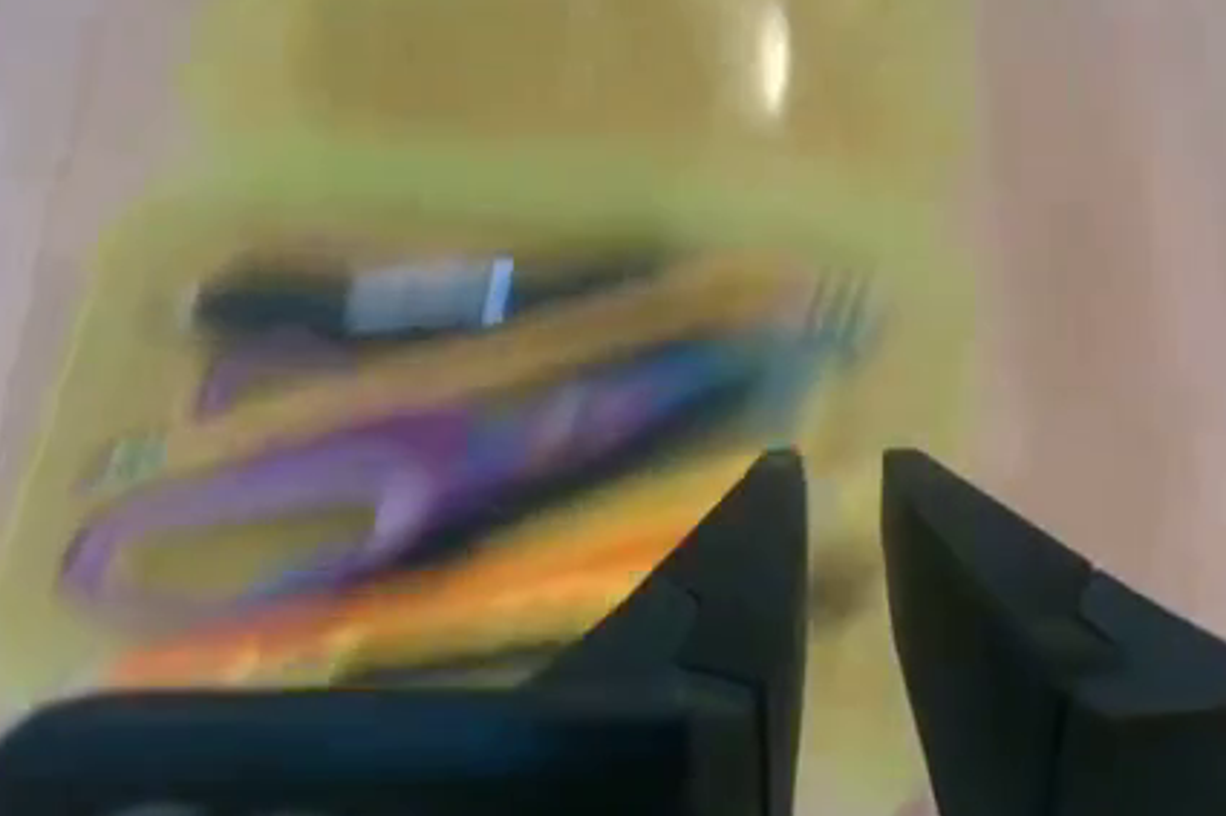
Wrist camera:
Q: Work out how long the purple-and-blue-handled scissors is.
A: 17.7 centimetres
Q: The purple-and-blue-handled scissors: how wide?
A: 3.1 centimetres
